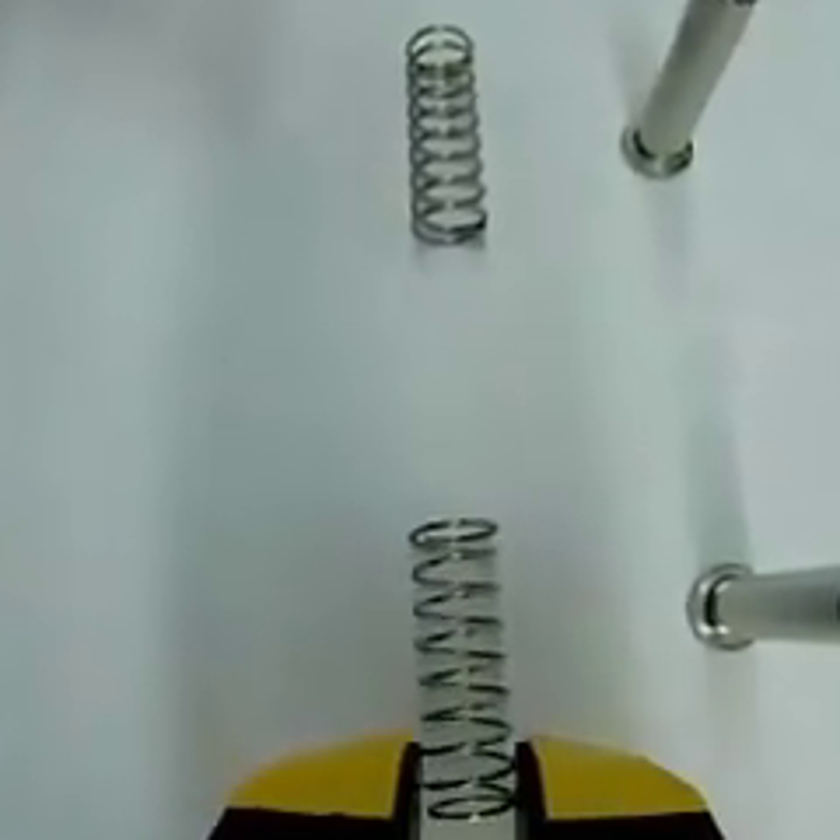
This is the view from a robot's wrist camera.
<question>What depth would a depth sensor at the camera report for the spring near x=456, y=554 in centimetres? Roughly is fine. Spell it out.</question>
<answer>Thirteen centimetres.</answer>
